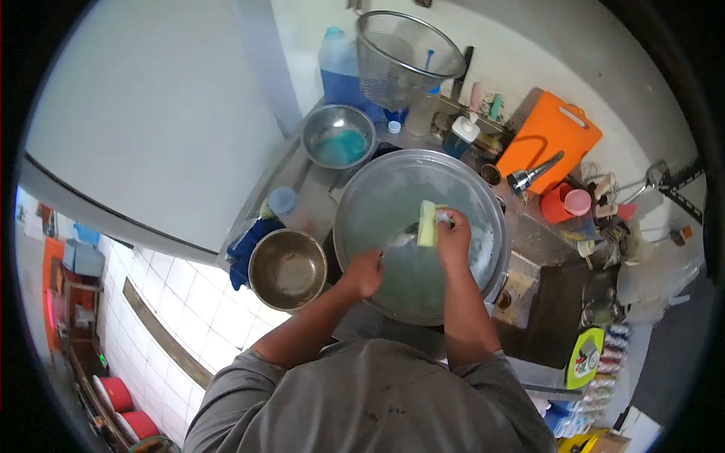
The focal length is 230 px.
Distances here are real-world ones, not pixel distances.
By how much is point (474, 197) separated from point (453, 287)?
1.117 feet

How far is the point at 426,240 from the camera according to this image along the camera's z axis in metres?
0.491

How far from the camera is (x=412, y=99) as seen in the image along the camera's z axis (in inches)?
24.08

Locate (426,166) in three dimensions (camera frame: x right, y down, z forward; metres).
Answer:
(0.170, -0.185, 0.663)

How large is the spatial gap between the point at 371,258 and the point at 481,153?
50.6cm

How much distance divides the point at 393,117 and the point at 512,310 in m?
0.952

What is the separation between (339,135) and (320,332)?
556 mm

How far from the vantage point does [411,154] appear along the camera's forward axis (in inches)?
25.41

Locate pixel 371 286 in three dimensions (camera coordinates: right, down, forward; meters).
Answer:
(0.003, 0.116, 0.445)

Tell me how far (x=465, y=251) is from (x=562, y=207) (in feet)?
1.471

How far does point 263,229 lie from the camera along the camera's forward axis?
550 mm

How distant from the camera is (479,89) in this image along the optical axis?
0.520 meters

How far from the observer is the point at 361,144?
66.0cm

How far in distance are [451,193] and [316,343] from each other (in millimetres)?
552

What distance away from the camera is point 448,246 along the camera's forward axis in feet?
1.463

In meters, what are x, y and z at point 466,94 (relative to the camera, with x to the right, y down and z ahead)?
(0.288, -0.396, 0.561)

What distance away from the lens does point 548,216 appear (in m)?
0.628

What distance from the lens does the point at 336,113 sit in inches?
23.77
